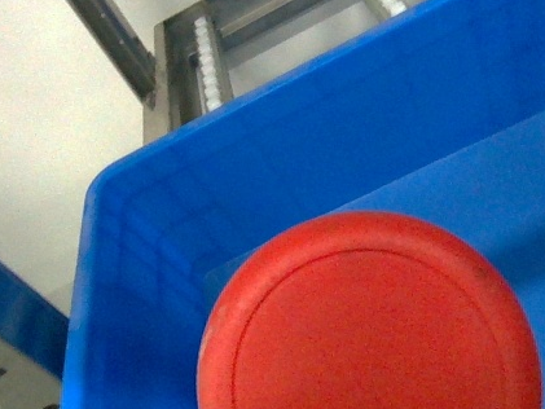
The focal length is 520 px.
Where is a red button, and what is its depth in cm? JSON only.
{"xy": [369, 375], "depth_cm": 6.1}
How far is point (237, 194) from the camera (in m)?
0.473
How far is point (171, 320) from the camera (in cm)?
43.3
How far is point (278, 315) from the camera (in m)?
0.062
